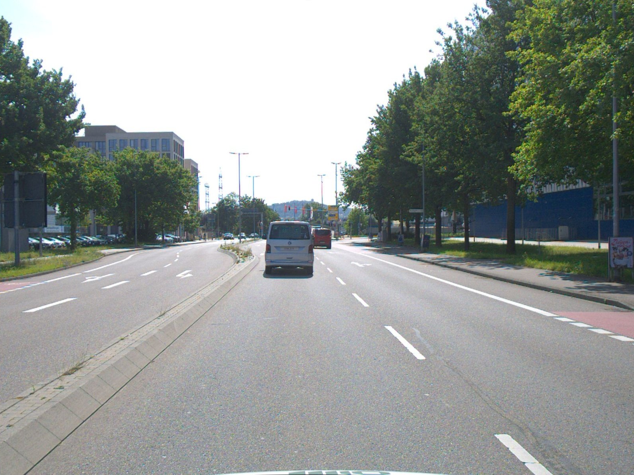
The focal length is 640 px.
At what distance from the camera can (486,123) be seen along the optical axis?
38.1 m

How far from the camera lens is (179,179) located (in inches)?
3041

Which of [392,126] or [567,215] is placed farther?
[567,215]

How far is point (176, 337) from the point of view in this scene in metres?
9.30

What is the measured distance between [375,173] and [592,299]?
4444 cm

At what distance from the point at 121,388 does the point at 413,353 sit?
3.84 meters

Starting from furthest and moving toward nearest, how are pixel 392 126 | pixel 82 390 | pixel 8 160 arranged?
pixel 392 126
pixel 8 160
pixel 82 390

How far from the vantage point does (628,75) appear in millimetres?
18364

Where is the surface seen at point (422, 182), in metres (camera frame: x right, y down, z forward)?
(8.09, -4.00, 49.23)

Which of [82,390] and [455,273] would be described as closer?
[82,390]

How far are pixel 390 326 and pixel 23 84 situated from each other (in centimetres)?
3087

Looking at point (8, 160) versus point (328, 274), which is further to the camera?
point (8, 160)

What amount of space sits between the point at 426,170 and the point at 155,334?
4331 cm

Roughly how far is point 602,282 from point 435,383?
45.2ft

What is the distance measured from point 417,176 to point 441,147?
15.0 meters

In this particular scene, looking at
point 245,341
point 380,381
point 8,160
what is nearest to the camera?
point 380,381

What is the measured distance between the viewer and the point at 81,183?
181 feet

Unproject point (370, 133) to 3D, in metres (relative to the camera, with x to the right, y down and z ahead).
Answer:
(5.36, -9.93, 64.10)

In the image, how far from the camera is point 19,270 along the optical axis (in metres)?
28.8

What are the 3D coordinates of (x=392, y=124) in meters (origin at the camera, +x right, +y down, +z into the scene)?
(6.68, -9.61, 57.08)

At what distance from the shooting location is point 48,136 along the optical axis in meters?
33.8

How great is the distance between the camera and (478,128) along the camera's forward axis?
36315mm

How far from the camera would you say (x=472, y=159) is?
40.3 m
